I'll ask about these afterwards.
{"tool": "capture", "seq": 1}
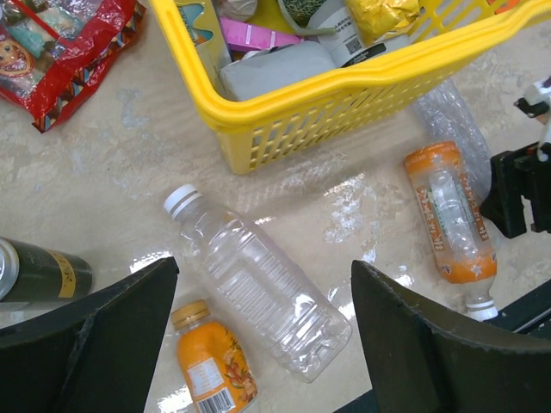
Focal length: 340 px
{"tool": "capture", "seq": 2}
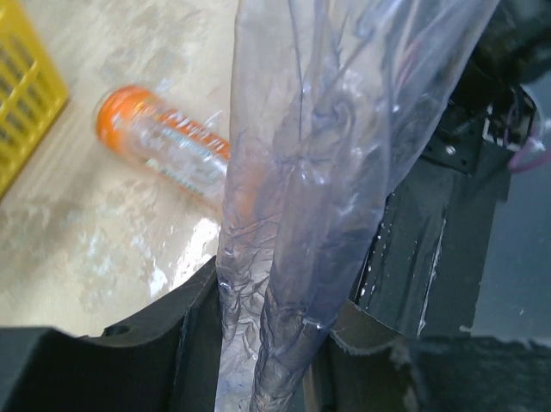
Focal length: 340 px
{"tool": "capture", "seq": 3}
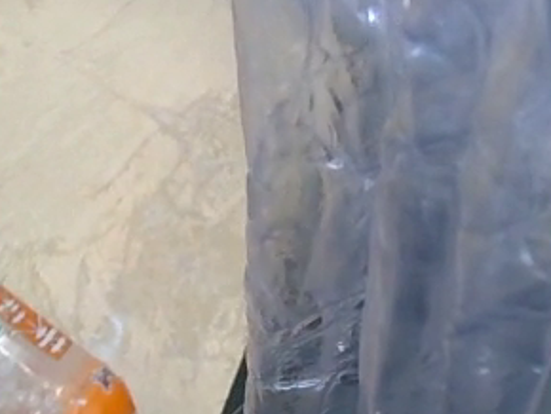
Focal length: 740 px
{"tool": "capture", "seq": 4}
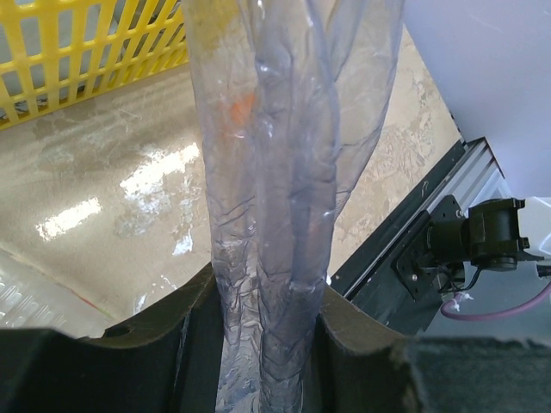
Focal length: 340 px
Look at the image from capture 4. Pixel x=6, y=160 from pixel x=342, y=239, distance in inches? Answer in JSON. {"result_in": 14.1}
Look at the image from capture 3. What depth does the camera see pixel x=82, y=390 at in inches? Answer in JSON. {"result_in": 13.4}
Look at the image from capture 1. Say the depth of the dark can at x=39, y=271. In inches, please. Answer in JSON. {"result_in": 10.5}
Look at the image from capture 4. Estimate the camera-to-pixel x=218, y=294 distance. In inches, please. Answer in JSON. {"result_in": 4.5}
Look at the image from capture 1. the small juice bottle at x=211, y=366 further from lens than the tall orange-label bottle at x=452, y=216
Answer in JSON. {"result": false}
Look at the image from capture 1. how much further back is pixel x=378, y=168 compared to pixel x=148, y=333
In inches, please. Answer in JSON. {"result_in": 13.3}
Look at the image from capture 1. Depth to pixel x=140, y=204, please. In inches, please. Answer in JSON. {"result_in": 15.7}
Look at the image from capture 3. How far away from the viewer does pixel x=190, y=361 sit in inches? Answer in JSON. {"result_in": 17.7}
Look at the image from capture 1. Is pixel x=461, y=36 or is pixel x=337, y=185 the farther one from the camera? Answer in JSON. {"result": "pixel x=337, y=185"}
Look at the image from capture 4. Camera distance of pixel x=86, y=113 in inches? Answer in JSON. {"result_in": 12.1}
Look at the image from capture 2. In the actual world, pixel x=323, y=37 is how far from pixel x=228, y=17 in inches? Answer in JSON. {"result_in": 15.3}
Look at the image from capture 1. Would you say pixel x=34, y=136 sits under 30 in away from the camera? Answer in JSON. {"result": true}
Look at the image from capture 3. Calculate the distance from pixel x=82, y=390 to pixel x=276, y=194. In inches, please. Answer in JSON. {"result_in": 10.9}
